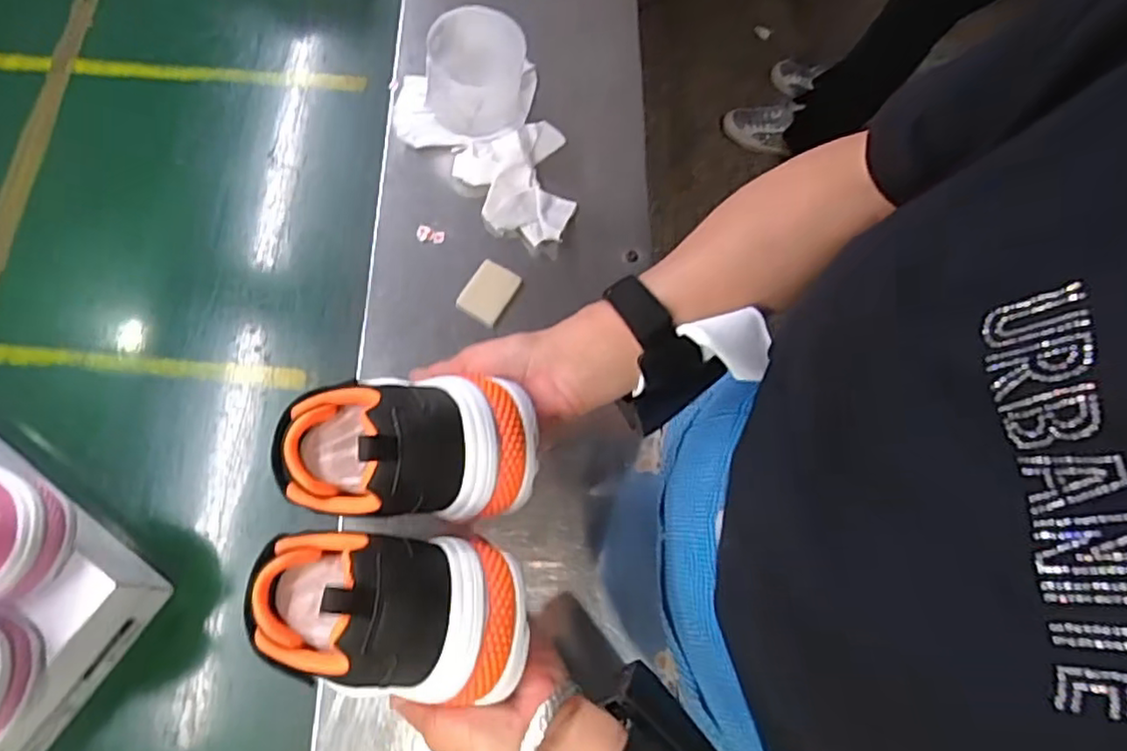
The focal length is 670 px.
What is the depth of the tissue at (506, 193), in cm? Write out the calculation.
Endpoints: (532, 122), (532, 248)
True span: about 12.6 cm
Apparent span = 248 - 122 = 126 px
Distance = focal length * true span / apparent span = 670 * 12.6 / 126 = 67.0 cm
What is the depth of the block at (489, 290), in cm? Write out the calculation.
Endpoints: (505, 267), (472, 319)
True span: about 5.8 cm
Apparent span = sqrt((505 - 472)^2 + (319 - 267)^2) = 62 px
Distance = focal length * true span / apparent span = 670 * 5.8 / 62 = 62.7 cm
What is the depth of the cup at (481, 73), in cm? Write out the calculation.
Endpoints: (478, 5), (478, 140)
True span: about 13.3 cm
Apparent span = 140 - 5 = 135 px
Distance = focal length * true span / apparent span = 670 * 13.3 / 135 = 66.0 cm
